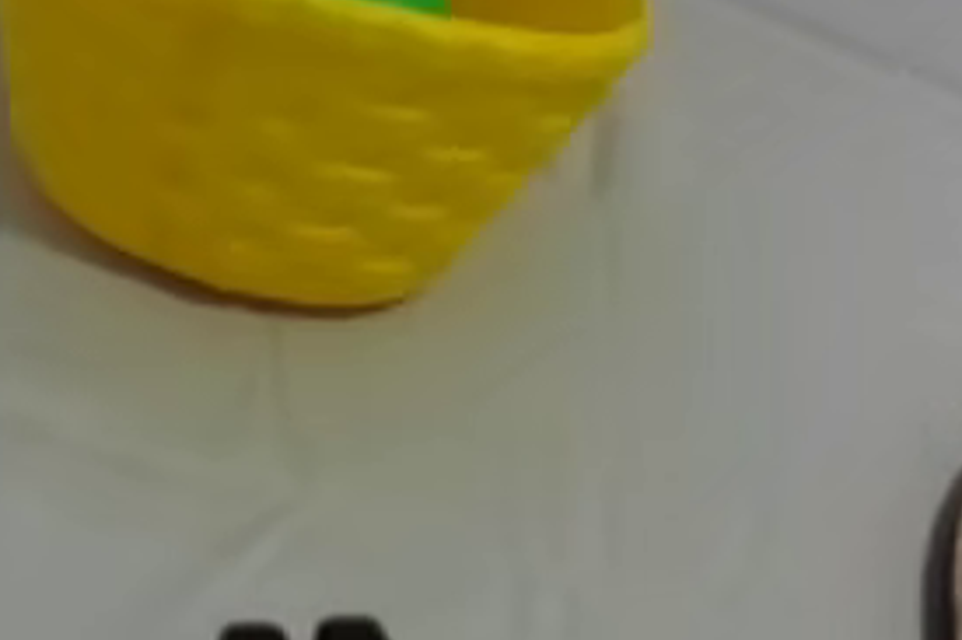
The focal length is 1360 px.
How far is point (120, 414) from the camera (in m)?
0.379
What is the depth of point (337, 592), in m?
0.354
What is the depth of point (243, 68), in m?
0.339
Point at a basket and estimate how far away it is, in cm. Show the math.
Pixel: (299, 110)
Opposite edges: (1, 33), (645, 33)
Span in pixels = 645 - 1 = 644 px
Actual span ≈ 18.0 cm
Distance = focal length × actual span / span in pixels = 1360 × 18.0 / 644 = 38.0 cm
